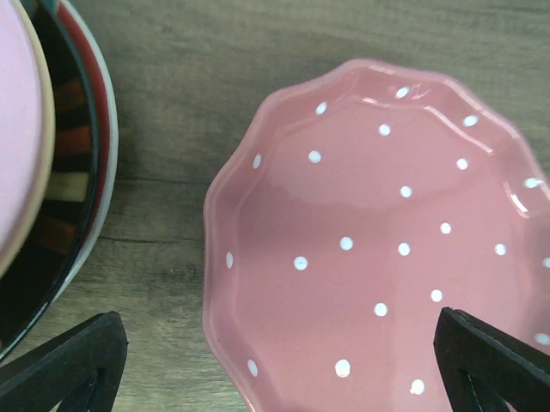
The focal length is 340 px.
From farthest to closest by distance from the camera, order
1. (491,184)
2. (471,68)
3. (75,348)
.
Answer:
1. (471,68)
2. (491,184)
3. (75,348)

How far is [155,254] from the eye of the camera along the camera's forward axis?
0.567 feet

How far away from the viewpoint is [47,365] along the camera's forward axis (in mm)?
65

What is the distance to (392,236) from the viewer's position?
0.176 m

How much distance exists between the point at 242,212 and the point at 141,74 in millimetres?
97

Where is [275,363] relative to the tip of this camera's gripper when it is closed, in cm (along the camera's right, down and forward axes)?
(-0.2, 3.7, 6.0)

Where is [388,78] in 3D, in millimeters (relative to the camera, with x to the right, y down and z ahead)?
(56, -66, 170)

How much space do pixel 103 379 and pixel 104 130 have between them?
0.336 ft

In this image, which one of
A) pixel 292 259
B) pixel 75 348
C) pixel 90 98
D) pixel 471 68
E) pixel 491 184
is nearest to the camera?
pixel 75 348

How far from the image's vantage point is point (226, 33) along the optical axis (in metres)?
0.194

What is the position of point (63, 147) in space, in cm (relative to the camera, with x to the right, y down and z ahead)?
(-8.8, -2.5, 13.6)

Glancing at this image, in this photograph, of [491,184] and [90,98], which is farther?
[491,184]

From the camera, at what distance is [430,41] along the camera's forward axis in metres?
0.220

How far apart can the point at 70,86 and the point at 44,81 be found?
0.064ft

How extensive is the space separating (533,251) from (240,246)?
16.5cm

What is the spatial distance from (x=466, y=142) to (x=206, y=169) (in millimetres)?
146

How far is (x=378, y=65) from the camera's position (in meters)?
0.166

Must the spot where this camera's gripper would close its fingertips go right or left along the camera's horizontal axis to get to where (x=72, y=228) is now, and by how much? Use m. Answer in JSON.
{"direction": "left", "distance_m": 0.081}

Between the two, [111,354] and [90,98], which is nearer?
[111,354]

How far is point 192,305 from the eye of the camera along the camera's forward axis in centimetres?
17.3

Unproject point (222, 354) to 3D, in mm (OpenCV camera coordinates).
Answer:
(-22, 56, 130)

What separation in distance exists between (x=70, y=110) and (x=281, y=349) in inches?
5.49

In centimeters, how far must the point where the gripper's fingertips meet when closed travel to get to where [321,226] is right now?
8.3

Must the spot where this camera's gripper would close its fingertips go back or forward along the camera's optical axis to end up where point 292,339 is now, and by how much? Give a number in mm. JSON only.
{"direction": "forward", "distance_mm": 64}

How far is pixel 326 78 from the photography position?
0.526 ft

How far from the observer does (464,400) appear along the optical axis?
8.1 centimetres

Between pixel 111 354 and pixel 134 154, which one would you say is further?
pixel 134 154
